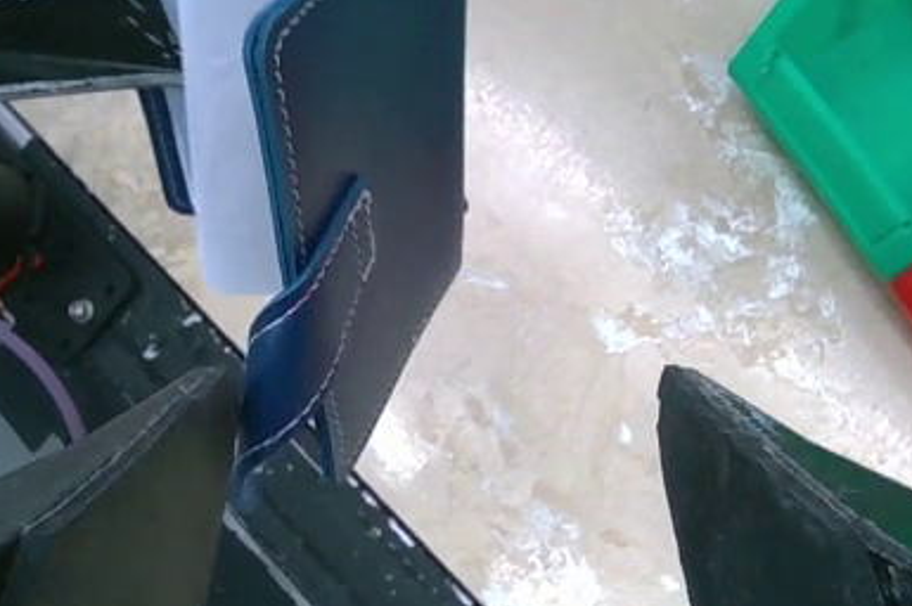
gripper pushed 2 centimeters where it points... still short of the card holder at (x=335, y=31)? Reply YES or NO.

YES

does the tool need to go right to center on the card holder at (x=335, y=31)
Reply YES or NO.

NO

